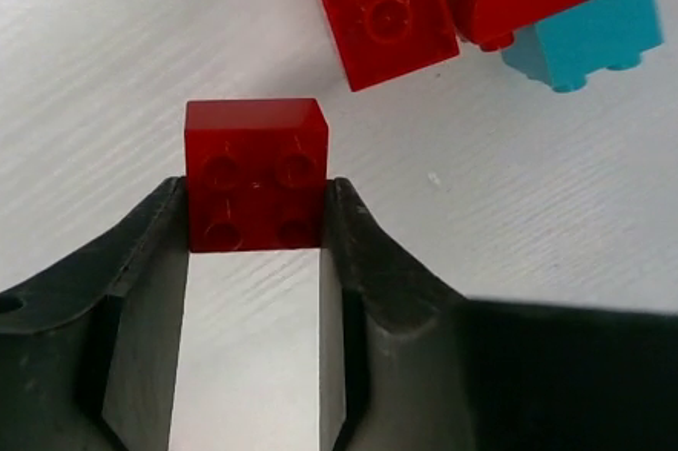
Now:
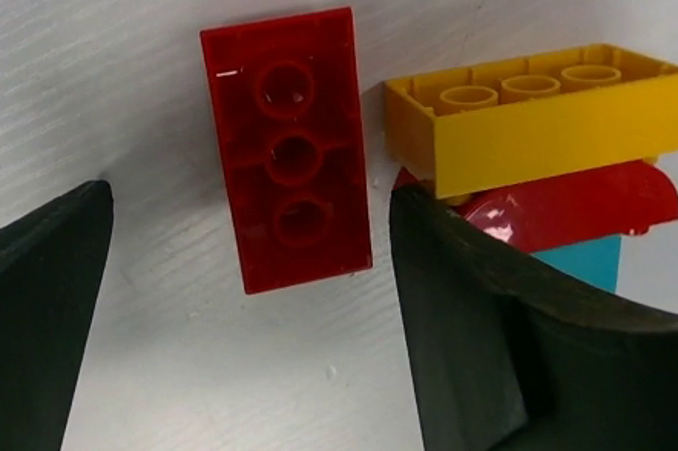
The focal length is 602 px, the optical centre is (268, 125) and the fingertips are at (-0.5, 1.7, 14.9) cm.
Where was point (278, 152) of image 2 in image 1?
out of view
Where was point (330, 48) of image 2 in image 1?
out of view
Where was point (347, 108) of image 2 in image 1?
out of view
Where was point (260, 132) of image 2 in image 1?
out of view
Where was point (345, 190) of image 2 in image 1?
out of view
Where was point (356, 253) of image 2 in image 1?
[442, 43]
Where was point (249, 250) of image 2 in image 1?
[348, 53]
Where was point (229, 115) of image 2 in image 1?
out of view
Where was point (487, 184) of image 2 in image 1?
out of view
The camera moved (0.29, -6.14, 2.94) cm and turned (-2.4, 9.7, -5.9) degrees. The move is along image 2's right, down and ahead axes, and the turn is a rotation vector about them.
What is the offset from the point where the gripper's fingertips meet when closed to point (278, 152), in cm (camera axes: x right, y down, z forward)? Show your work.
In image 1: out of view, so can't triangulate
Estimated depth ≈ 13.5 cm
Right of the camera = (x - centre x) * depth / focal length = (278 - 268) * 13.5 / 602 = 0.2 cm
Down from the camera = (y - centre y) * depth / focal length = (152 - 125) * 13.5 / 602 = 0.6 cm
From the fingertips = (right, down, depth) - fingertips = (0.2, 0.6, 13.5) - (-0.5, 1.7, 14.9) = (0.7, -1.1, -1.4) cm
Between the fingers? no
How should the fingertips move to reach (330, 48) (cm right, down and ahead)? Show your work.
In image 1: out of view, so can't triangulate
Estimated depth ≈ 13.2 cm
Right of the camera = (x - centre x) * depth / focal length = (330 - 268) * 13.2 / 602 = 1.4 cm
Down from the camera = (y - centre y) * depth / focal length = (48 - 125) * 13.2 / 602 = -1.7 cm
From the fingertips = (right, down, depth) - fingertips = (1.4, -1.7, 13.2) - (-0.5, 1.7, 14.9) = (1.9, -3.4, -1.7) cm
Between the fingers? no
